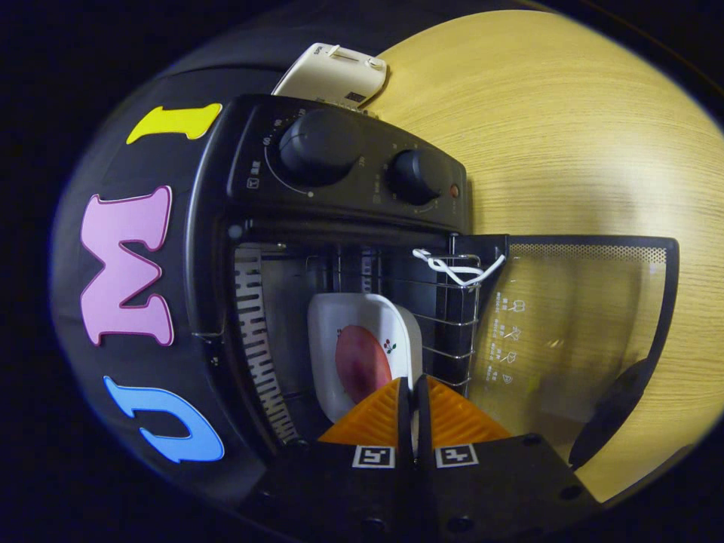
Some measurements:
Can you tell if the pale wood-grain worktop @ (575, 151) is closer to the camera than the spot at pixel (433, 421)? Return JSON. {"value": false}
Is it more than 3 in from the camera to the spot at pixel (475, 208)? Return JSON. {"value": true}
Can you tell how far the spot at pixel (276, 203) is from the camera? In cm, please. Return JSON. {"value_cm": 9.5}
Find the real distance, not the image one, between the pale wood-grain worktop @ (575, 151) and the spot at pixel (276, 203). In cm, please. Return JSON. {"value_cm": 20.7}
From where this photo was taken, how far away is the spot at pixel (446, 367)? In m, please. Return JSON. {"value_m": 0.158}
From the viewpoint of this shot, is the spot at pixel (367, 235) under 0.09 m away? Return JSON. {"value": false}
